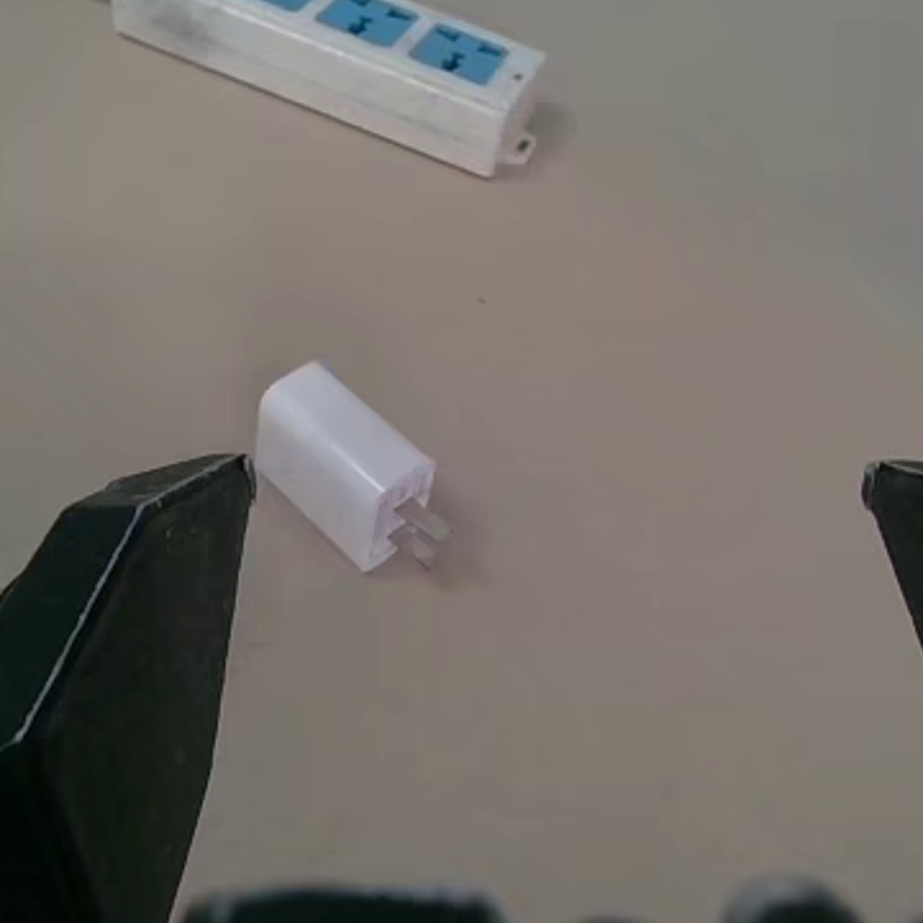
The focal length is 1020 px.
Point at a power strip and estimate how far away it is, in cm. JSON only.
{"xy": [234, 6], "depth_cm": 35.2}
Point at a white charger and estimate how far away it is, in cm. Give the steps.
Location: (326, 452)
Endpoints: (267, 391), (438, 554)
Span in the image = sqrt((438 - 267)^2 + (554 - 391)^2) = 236 px
Actual span ≈ 5.9 cm
Depth = focal length * actual span / span in the image = 1020 * 5.9 / 236 = 25.5 cm
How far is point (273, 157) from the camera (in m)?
0.35
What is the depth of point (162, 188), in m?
0.33
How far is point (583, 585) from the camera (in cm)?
25.6
